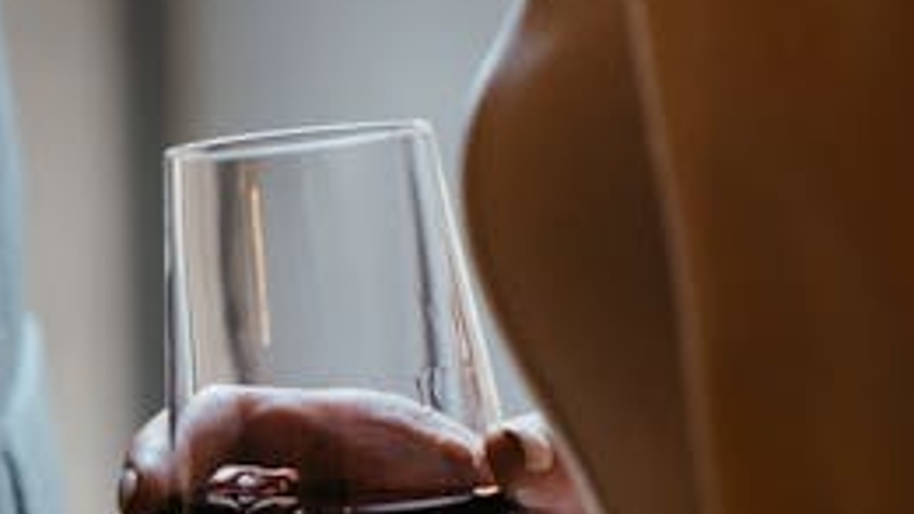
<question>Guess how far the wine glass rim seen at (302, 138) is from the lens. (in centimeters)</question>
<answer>around 135.7 cm</answer>
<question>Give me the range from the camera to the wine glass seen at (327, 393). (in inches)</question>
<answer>around 52.6 in</answer>
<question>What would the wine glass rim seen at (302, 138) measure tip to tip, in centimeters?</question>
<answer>around 6.6 cm</answer>
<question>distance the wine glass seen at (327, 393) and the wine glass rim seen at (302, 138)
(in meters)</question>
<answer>around 0.069 m</answer>
